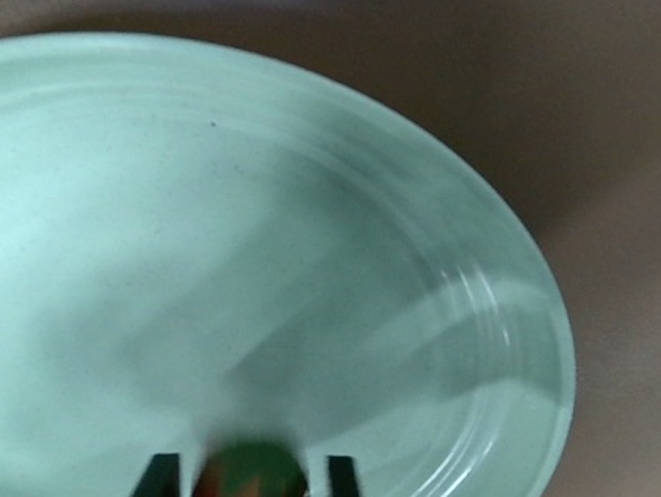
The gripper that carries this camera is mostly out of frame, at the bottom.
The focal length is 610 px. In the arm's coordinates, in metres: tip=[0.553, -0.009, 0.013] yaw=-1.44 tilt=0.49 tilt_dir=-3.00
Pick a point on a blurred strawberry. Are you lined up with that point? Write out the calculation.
Blurred strawberry: pixel (249, 485)
Going straight down, the gripper lands at: (251, 488)
Gap right in the picture ≈ 0.001 m
Gap up in the picture ≈ 0.015 m
Picture right, in the arm's axes = (cos(yaw), sin(yaw)) = (cos(-1.44), sin(-1.44)) = (0.130, -0.991)
Picture up, in the arm's axes = (-sin(yaw), cos(yaw)) = (0.991, 0.130)
Move = gap right · picture right + gap up · picture up = 0.001 · (0.130, -0.991) + 0.015 · (0.991, 0.130) = (0.015, 0.001) m
New position = tip + move = (0.553, -0.009) + (0.015, 0.001) = (0.568, -0.008) m
Length of the move = √(0.015² + 0.001²) = 0.015 m
Lined up (within 0.02 m)? 0.015 < 0.02, so yes
